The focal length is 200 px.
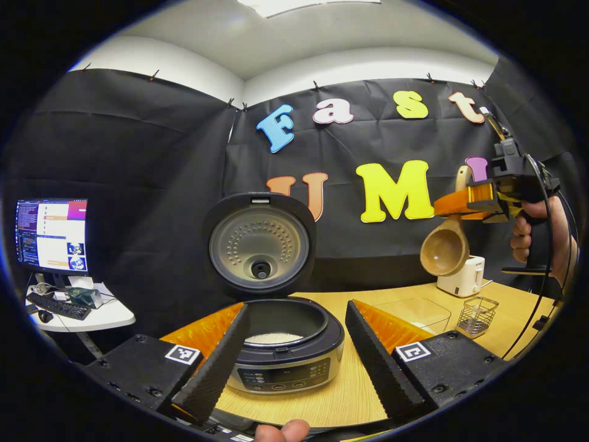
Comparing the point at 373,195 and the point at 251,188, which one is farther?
the point at 251,188

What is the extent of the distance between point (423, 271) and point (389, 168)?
1.702ft

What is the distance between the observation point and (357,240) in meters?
0.773

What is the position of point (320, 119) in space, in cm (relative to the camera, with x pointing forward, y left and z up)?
(87.1, -13.1, 59.5)

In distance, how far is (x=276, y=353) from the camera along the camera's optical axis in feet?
0.596

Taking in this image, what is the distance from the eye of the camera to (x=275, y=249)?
1.206 ft

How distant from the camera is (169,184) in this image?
0.795 metres

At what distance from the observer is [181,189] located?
0.851 metres

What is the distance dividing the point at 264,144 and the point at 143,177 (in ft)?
2.206

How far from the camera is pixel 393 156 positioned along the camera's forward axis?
70.9cm

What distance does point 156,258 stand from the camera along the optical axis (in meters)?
0.733

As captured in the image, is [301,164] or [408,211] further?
[301,164]

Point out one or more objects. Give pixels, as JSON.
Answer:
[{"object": "small wire chopstick holder", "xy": [478, 314]}, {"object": "white toaster", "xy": [462, 276]}, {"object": "pale wooden table", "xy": [338, 393]}, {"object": "round bowl", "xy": [446, 248]}, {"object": "clear plastic box", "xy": [415, 311]}]

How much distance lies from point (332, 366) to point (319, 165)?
853mm

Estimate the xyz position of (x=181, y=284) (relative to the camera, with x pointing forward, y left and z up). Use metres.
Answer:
(0.809, 0.571, -0.359)

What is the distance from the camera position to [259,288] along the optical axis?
0.372 metres

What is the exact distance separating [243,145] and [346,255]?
35.29 inches

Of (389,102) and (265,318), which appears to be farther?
(389,102)
